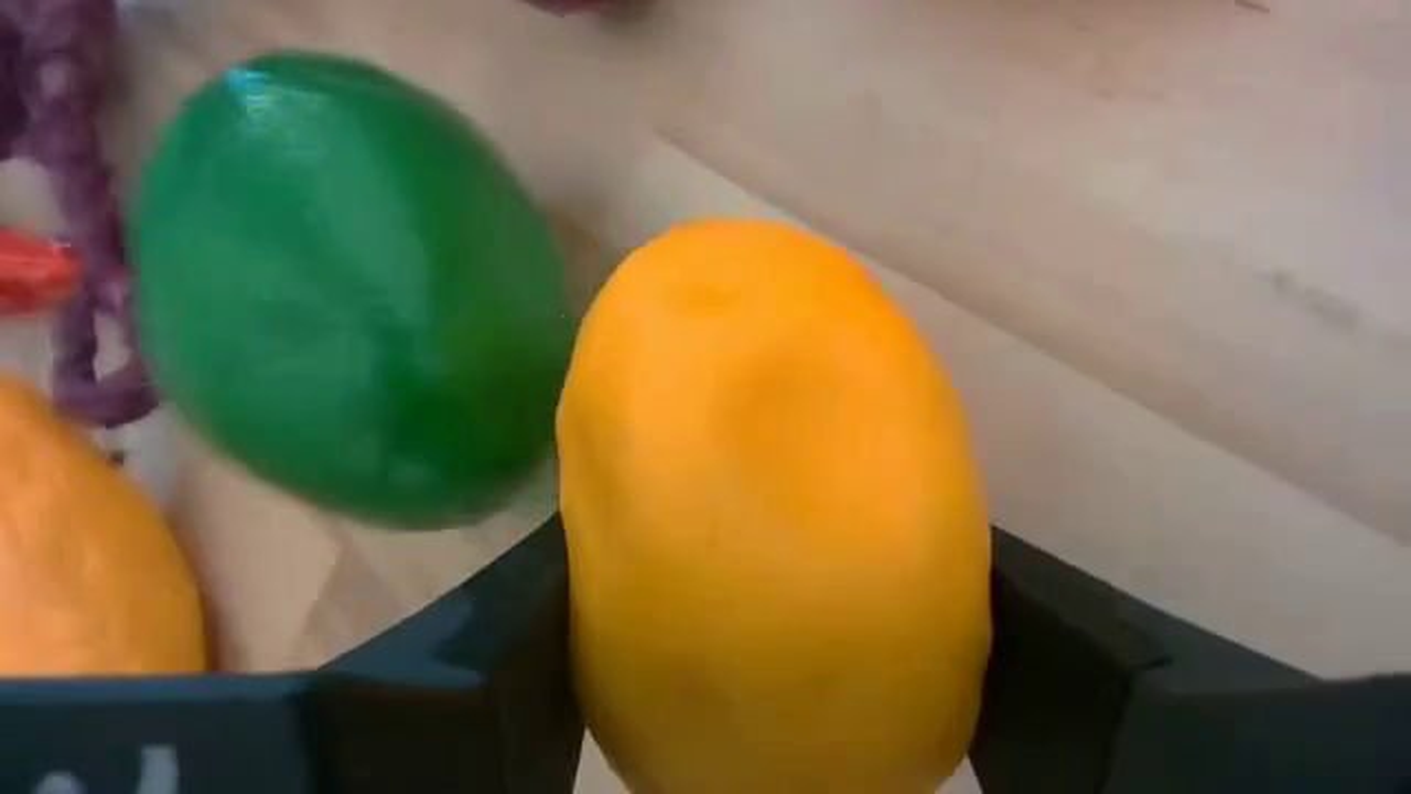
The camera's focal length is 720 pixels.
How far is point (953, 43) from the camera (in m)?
0.121
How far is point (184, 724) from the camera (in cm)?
3.5
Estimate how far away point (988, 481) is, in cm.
11.1
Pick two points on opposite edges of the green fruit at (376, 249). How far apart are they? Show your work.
Physical span ≈ 6.4 cm
Edge pixels: (264, 475), (447, 108)
Span in the image = √((447 - 264)² + (475 - 108)²) = 410 px
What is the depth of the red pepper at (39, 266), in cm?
22.6
